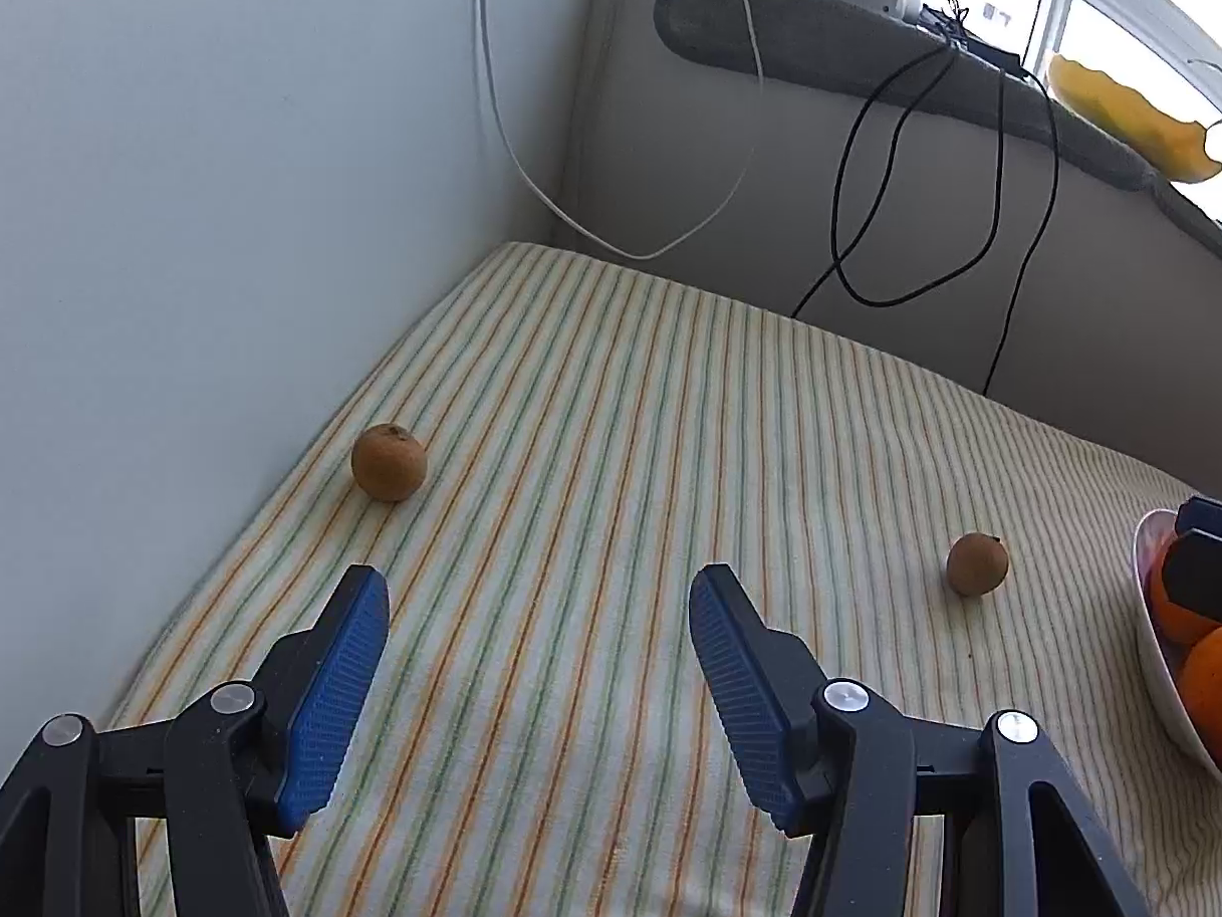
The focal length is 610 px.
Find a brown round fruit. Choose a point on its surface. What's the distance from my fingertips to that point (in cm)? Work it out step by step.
Where the fingertips would meet: pixel (537, 573), depth: about 13.1 cm
Brown round fruit: pixel (387, 458), depth: about 19.3 cm
Ahead = object depth - fingertip depth = 19.3 - 13.1 = 6.2 cm
Right of the fingertips: about -4.8 cm
Down from the fingertips: about -2.0 cm
Straight-line distance = sqrt(ahead^2 + right^2 + down^2) = sqrt(6.2^2 + (-4.8)^2 + (-2.0)^2) = 8.1 cm
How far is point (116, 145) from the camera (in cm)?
9.3
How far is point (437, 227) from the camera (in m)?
0.269
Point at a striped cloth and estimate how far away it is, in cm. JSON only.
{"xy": [542, 857], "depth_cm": 12.2}
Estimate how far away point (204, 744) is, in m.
0.063
